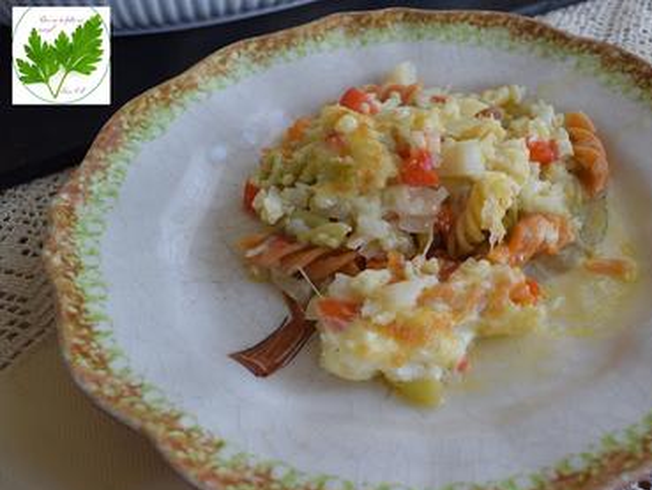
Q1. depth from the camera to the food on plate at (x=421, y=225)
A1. 40.2 centimeters

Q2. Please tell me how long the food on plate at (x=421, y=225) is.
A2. 14.0 centimeters

